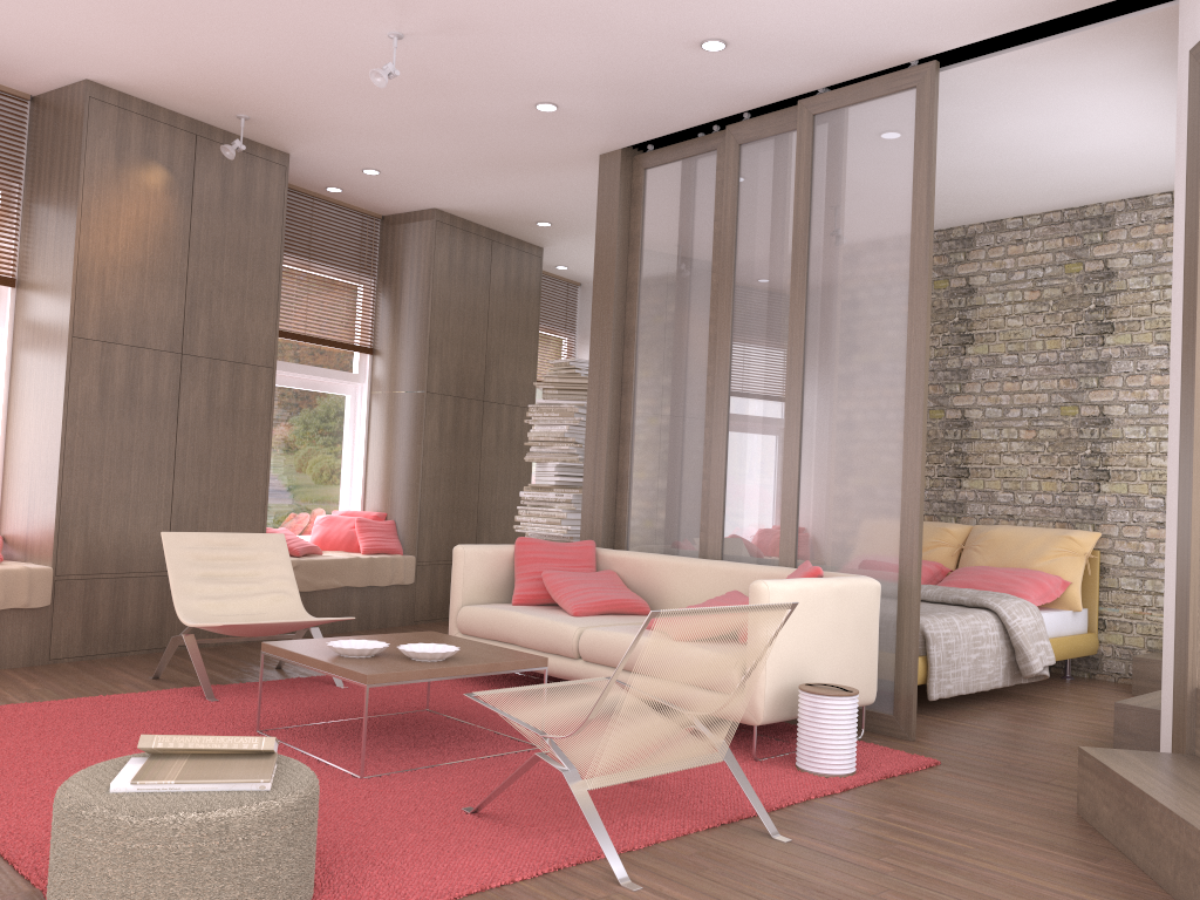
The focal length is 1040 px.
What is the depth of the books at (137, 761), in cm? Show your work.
Edge pixels: (110, 781), (272, 781)
True span ≈ 39.3 cm
Span in the image = 272 - 110 = 162 px
Distance from the camera = focal length * true span / span in the image = 1040 * 39.3 / 162 = 252.3 cm
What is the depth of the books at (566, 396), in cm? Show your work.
Edge pixels: (541, 395), (587, 397)
True span ≈ 34.4 cm
Span in the image = sqrt((587 - 541)^2 + (397 - 395)^2) = 46 px
Distance from the camera = focal length * true span / span in the image = 1040 * 34.4 / 46 = 777.7 cm
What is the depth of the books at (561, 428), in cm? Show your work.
Edge pixels: (530, 430), (584, 427)
True span ≈ 40.7 cm
Span in the image = sqrt((584 - 530)^2 + (430 - 427)^2) = 54 px
Distance from the camera = focal length * true span / span in the image = 1040 * 40.7 / 54 = 783.9 cm
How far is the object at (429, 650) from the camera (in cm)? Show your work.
Edge pixels: (397, 648), (460, 648)
True span ≈ 24.8 cm
Span in the image = 460 - 397 = 63 px
Distance from the camera = focal length * true span / span in the image = 1040 * 24.8 / 63 = 409.4 cm
